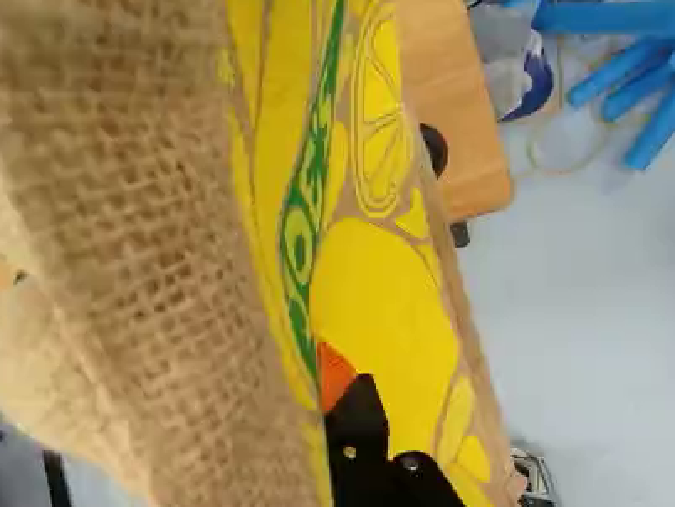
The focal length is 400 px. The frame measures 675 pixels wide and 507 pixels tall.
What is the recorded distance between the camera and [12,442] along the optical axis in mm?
1885

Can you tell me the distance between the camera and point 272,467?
0.090 m

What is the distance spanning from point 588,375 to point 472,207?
2.903 ft

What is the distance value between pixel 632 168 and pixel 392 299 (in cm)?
110.4

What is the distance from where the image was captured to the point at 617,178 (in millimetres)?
1153

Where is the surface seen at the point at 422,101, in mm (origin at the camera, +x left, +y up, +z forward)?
(-118, 211, 594)

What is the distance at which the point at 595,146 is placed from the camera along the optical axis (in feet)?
3.846

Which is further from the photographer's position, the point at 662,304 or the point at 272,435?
the point at 662,304

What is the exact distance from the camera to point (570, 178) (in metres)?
1.187

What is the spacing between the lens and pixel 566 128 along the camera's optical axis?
47.05 inches

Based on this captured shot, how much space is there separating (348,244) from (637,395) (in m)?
1.276

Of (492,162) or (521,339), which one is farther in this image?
(521,339)

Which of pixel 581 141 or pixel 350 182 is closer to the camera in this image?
pixel 350 182

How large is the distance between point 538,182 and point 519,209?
8.9 centimetres

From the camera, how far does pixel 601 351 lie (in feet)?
3.740

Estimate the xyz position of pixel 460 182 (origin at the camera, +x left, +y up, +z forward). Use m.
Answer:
(-0.170, 0.097, 0.577)

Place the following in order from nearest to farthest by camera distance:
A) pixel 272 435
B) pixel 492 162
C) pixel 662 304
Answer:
pixel 272 435 → pixel 492 162 → pixel 662 304

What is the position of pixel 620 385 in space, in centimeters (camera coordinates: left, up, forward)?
(-78.9, -37.1, 112.2)

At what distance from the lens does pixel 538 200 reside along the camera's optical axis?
3.962ft

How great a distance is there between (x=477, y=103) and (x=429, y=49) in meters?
0.103

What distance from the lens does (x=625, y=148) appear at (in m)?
1.150

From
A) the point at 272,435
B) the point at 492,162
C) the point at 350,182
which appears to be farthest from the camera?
the point at 492,162

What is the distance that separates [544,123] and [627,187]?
281 millimetres
